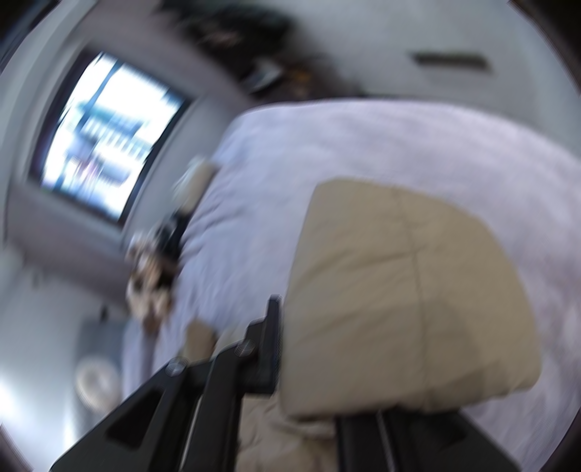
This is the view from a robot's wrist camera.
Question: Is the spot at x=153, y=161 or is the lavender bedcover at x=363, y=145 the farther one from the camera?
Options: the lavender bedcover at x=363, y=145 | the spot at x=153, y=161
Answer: the spot at x=153, y=161

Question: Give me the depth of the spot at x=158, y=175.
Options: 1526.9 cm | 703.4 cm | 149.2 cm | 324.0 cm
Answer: 149.2 cm

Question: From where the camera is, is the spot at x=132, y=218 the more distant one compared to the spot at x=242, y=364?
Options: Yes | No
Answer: Yes

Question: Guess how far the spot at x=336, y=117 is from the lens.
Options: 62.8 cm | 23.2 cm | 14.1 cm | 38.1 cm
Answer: 38.1 cm

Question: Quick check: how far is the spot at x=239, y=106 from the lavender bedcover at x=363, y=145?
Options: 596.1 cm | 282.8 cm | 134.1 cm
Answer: 134.1 cm

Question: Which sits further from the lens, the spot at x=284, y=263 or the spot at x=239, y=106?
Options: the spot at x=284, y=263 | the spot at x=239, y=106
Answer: the spot at x=239, y=106

